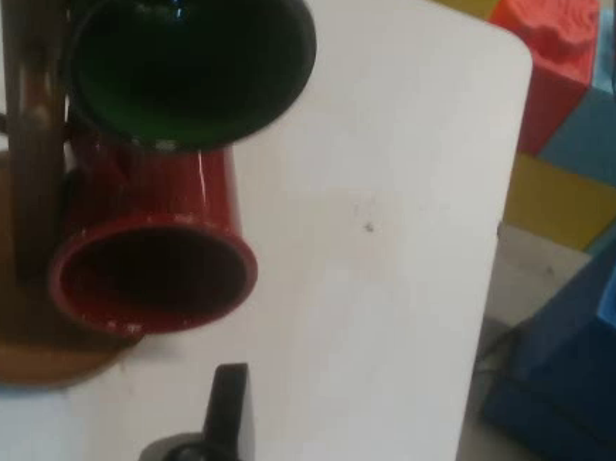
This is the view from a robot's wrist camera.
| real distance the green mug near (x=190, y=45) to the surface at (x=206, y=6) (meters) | 0.02 |
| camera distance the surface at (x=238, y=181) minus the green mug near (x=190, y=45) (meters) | 0.20 |
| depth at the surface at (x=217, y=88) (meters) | 0.35 |
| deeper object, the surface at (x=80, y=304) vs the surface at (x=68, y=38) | surface at (x=80, y=304) |
